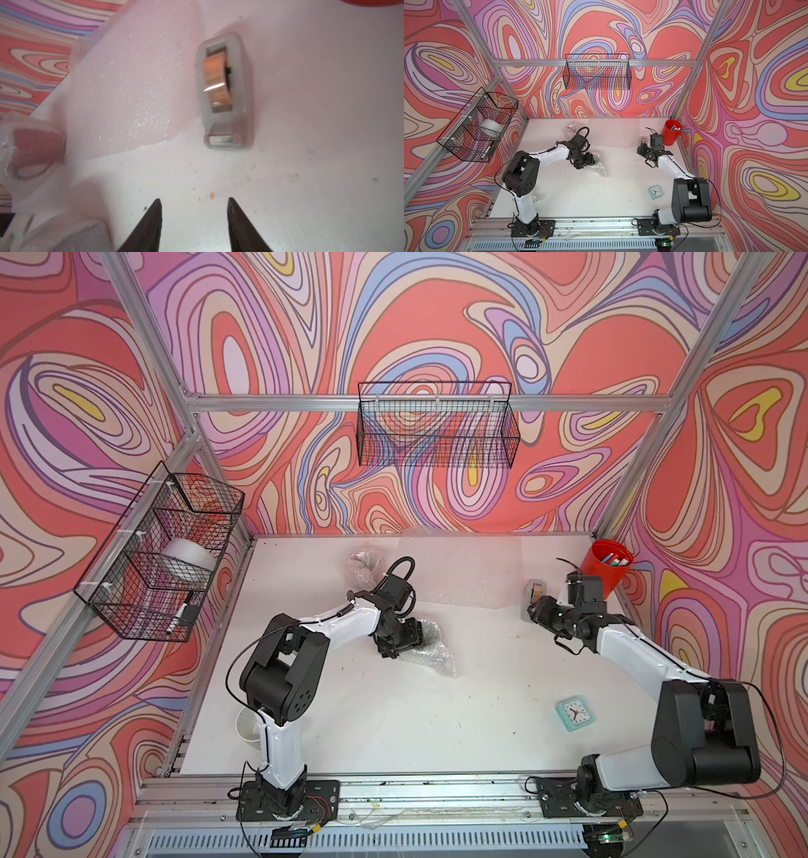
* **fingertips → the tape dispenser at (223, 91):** 9.8cm
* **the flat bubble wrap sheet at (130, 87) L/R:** Left
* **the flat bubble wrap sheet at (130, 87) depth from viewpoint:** 28.2cm
